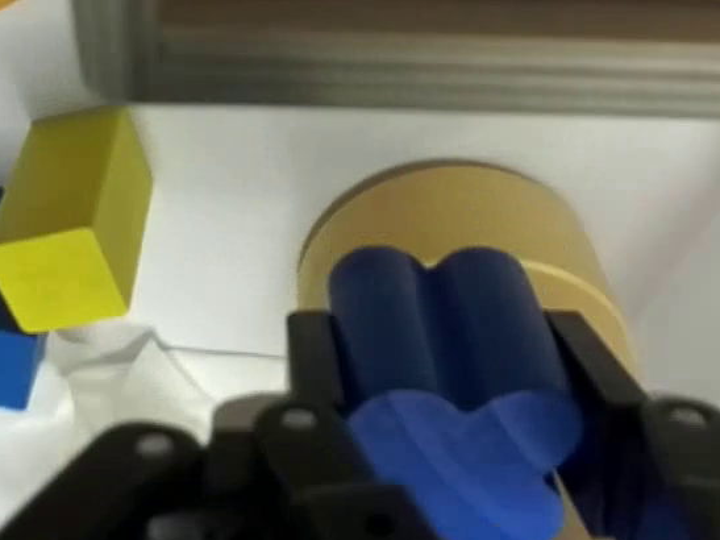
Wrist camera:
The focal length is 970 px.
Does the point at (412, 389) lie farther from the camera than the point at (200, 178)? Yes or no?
No.

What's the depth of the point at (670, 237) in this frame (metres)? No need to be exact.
Around 0.31 m.

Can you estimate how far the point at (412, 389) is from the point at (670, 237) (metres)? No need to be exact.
Around 0.19 m.

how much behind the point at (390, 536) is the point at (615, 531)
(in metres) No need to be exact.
Around 0.04 m.

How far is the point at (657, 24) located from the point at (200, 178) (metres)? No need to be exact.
Around 0.19 m.

